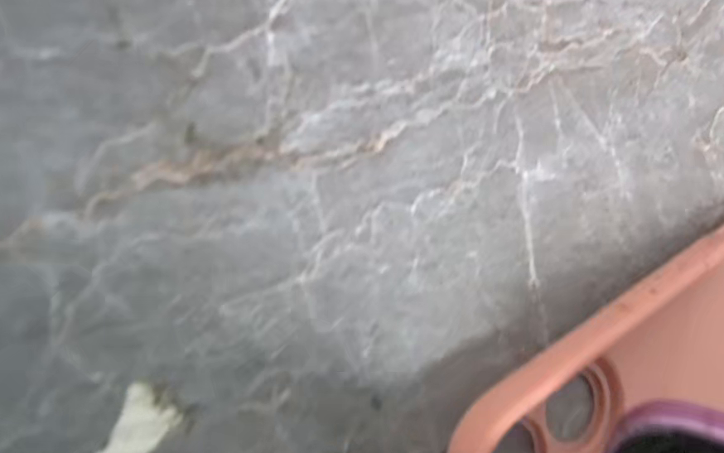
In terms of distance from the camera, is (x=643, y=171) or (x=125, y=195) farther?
(x=643, y=171)

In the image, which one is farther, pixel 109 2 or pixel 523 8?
pixel 523 8

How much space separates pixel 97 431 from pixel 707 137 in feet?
0.457

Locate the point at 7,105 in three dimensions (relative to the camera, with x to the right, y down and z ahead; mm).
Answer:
(-45, -15, 86)

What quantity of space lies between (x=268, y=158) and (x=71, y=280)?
30 mm

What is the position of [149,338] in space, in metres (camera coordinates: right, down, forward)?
(-0.029, 0.015, 0.090)

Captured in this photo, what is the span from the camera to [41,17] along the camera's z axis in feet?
0.288

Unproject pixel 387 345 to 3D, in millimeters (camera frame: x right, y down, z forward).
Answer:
(5, 20, 100)

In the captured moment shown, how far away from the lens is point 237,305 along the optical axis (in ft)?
0.307

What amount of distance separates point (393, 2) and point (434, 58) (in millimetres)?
12

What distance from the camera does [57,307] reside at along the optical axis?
8.7cm

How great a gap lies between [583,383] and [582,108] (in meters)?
0.057

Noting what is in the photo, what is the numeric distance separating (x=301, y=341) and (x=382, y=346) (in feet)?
0.046

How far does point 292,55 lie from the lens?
0.320ft

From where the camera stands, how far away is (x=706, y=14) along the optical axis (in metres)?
0.131

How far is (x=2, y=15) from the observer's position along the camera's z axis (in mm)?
87

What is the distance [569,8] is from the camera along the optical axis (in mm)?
116

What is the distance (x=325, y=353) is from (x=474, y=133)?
0.047m

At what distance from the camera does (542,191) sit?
0.112 metres

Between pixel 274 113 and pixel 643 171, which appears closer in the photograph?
pixel 274 113

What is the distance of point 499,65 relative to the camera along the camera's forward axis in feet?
0.361
